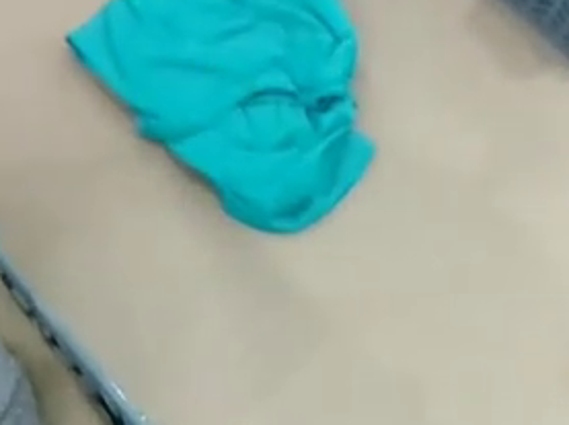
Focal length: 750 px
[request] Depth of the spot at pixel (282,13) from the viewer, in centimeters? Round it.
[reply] 53 cm.
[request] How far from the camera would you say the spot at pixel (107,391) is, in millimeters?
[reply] 337 mm from the camera.
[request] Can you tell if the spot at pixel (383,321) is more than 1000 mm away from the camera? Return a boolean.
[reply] False
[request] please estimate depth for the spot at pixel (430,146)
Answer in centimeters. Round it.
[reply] The camera is 54 cm from the spot at pixel (430,146).
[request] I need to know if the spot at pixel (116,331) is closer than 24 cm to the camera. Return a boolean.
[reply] False
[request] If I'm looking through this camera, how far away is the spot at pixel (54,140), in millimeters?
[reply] I'd say 508 mm.
